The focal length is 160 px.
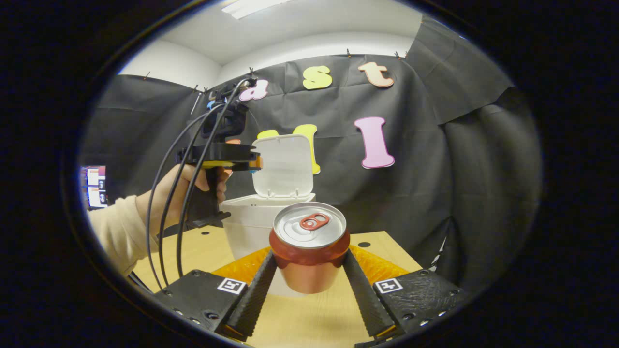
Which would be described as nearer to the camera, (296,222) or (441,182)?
(296,222)

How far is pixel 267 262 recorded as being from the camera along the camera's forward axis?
0.10m

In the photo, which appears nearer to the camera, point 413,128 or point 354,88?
point 413,128

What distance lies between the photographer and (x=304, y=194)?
44.2 cm

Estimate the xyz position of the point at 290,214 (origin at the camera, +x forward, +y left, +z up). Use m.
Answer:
(0.124, 0.018, -0.033)

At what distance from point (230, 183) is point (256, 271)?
2.913 ft

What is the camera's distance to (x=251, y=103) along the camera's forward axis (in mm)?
877

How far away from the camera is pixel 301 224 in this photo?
11.4 centimetres

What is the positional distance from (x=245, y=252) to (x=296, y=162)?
30.0 centimetres

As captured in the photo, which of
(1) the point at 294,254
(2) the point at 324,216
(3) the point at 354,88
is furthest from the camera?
(3) the point at 354,88

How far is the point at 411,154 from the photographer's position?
65.5cm

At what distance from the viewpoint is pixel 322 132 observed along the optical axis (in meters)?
0.78

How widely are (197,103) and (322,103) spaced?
1167 millimetres

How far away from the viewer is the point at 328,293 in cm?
30.4

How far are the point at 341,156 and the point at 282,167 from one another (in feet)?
1.28

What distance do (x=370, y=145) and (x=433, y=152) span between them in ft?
1.19

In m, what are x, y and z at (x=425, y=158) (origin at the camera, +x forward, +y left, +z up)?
(0.632, -0.586, 0.120)

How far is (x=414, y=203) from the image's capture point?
0.65 meters

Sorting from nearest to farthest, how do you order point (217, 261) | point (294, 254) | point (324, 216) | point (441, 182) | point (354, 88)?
point (294, 254) → point (324, 216) → point (217, 261) → point (441, 182) → point (354, 88)

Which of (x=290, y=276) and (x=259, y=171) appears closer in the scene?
(x=290, y=276)

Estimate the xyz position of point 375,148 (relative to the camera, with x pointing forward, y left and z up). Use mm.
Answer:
(686, -307, 170)

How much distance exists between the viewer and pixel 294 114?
0.82 m

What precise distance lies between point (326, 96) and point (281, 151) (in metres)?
0.60
